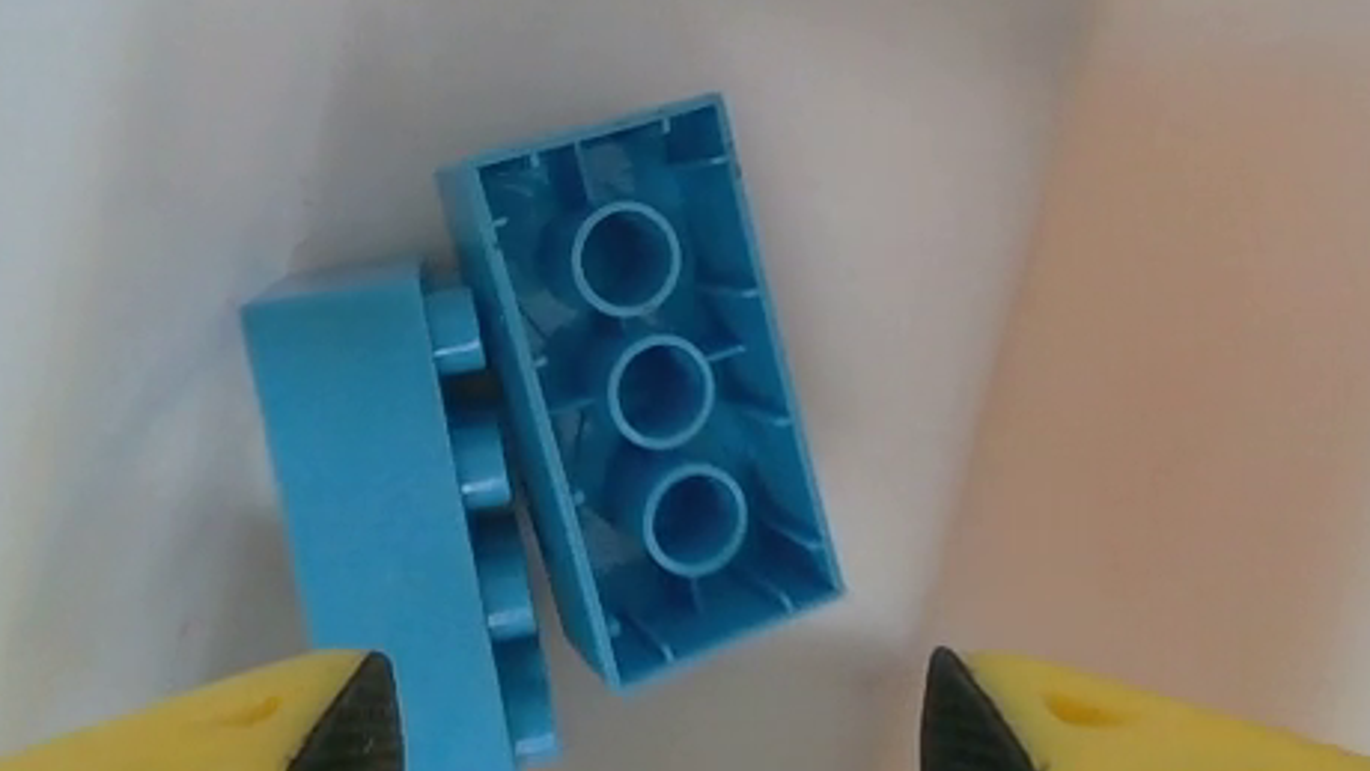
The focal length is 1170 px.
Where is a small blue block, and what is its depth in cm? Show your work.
Pixel: (606, 239)
Opposite edges: (578, 132), (713, 651)
Size in the image = sqrt((713 - 578)**2 + (651 - 132)**2) = 536 px
True size ~ 6.3 cm
Distance = focal length * true size / size in the image = 1170 * 6.3 / 536 = 13.8 cm
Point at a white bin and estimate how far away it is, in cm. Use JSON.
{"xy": [1177, 150], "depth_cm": 16.2}
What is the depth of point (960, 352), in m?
0.16
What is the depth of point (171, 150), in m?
0.15
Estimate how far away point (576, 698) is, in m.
0.17
